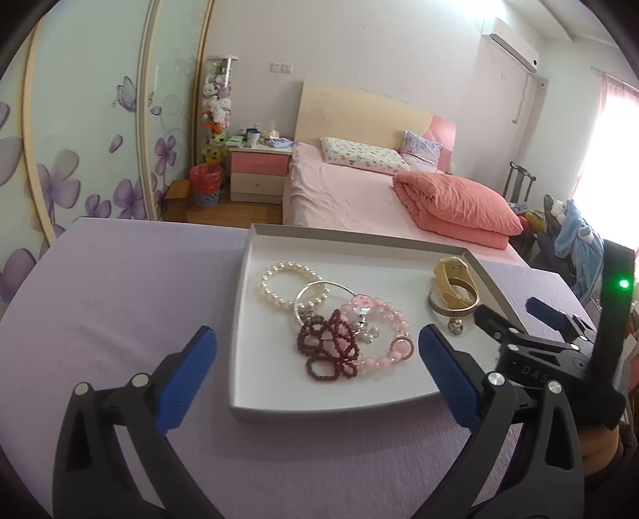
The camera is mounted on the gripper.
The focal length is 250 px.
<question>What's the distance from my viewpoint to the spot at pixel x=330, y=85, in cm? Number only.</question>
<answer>161</answer>
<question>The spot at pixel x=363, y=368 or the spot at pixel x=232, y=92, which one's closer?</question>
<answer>spot at pixel x=363, y=368</answer>
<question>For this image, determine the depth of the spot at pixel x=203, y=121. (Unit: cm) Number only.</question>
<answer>155</answer>
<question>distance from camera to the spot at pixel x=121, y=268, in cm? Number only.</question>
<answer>22</answer>
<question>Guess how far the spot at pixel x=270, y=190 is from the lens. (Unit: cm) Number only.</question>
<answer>184</answer>
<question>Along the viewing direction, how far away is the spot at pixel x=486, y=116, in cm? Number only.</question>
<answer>181</answer>
